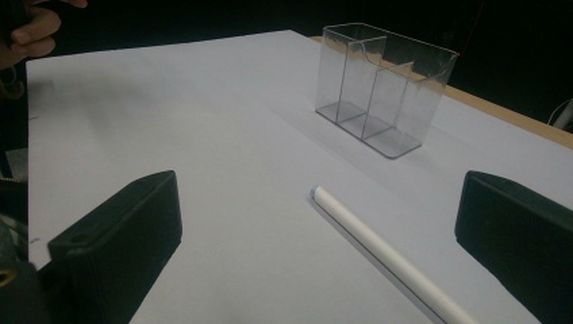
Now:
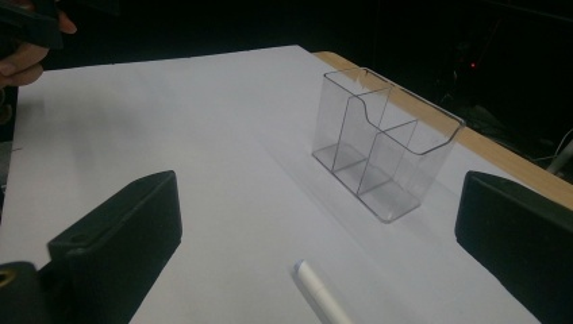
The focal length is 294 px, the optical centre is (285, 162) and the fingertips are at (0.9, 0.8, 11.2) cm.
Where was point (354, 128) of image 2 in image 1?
[354, 79]
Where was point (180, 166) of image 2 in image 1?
[192, 126]
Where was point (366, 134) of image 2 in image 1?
[367, 77]
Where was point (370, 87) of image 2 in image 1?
[368, 36]
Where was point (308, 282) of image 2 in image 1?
[324, 202]
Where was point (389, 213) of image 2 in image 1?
[394, 151]
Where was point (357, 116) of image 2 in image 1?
[357, 62]
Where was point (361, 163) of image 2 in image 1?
[362, 116]
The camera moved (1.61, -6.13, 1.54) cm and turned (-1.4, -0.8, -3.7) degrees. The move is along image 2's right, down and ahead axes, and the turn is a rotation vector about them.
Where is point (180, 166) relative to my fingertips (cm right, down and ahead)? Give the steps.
Same point in image 1: (192, 126)
Lens distortion: small
Without the rotation = (192, 126) rotated by (1.4, 0.8, 3.7) degrees = (199, 113)
Shift in y = 113 - 166 = -53 px
Pixels from centre = 113 - 162 = -49 px
Depth = (focal length * move down - pixels from centre * move ahead) / shift = (294 * (-6.13) - (-49) * 1.54) / (-53) = (-1802.22 - (-75.46)) / (-53) = -1726.76 / (-53) = 32.6 cm
Right of the camera = (x - centre x) * depth / focal length = (180 - 285) * 32.6 / 294 = -11.6 cm
Down from the camera = (y - centre y) * depth / focal length = (166 - 162) * 32.6 / 294 = 0.4 cm
Offset = (right, down, depth) - fingertips = (-11.6, 0.4, 32.6) - (0.9, 0.8, 11.2) = (-12.5, -0.4, 21.4) cm
Between the fingers? no
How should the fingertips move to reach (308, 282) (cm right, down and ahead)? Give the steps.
Same point in image 1: (324, 202)
Lens distortion: small
Without the rotation = (324, 202) rotated by (1.4, 0.8, 3.7) degrees = (326, 197)
Shift in y = 197 - 282 = -85 px
Pixels from centre = 197 - 162 = 35 px
Depth = (focal length * move down - pixels from centre * move ahead) / shift = (294 * (-6.13) - 35 * 1.54) / (-85) = (-1802.22 - 53.9) / (-85) = -1856.12 / (-85) = 21.8 cm
Right of the camera = (x - centre x) * depth / focal length = (308 - 285) * 21.8 / 294 = 1.7 cm
Down from the camera = (y - centre y) * depth / focal length = (282 - 162) * 21.8 / 294 = 8.9 cm
Offset = (right, down, depth) - fingertips = (1.7, 8.9, 21.8) - (0.9, 0.8, 11.2) = (0.8, 8.1, 10.6) cm
Between the fingers? no
